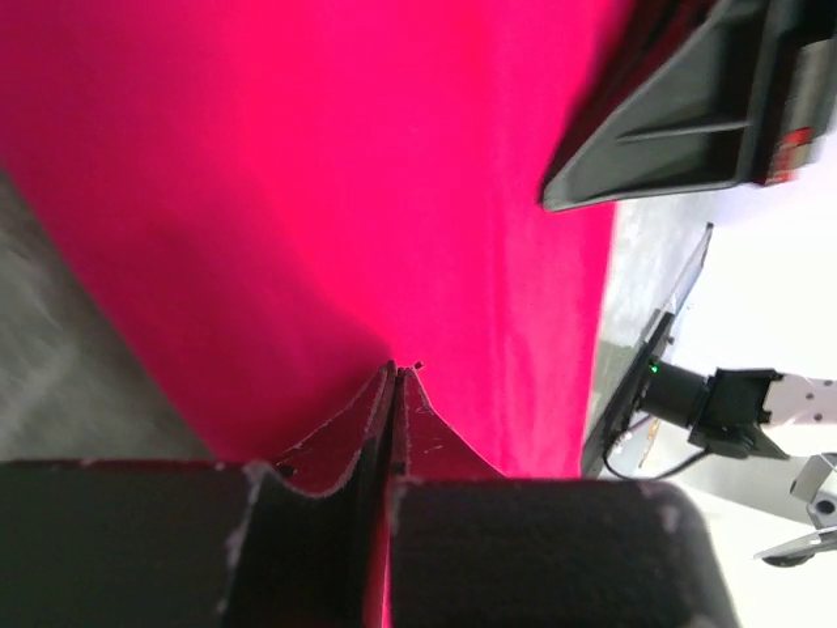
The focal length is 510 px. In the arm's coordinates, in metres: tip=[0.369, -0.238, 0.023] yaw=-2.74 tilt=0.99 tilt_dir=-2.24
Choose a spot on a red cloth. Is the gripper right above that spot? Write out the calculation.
Red cloth: at (285, 189)
Spot straight below the gripper: (375, 369)
Offset right in the picture ≈ -0.027 m
Offset up in the picture ≈ 0.058 m
Picture right, in the arm's axes = (cos(yaw), sin(yaw)) = (cos(-2.74), sin(-2.74)) = (-0.920, -0.391)
Picture up, in the arm's axes = (-sin(yaw), cos(yaw)) = (0.391, -0.920)
Move = offset right × picture right + offset up × picture up = -0.027 × (-0.920, -0.391) + 0.058 × (0.391, -0.920) = (0.048, -0.043) m
Target = tip + move = (0.369, -0.238) + (0.048, -0.043) = (0.417, -0.281) m
Length of the move = √(0.048² + (-0.043)²) = 0.064 m
Lined up (within 0.02 m)? 0.064 ≥ 0.02, so no
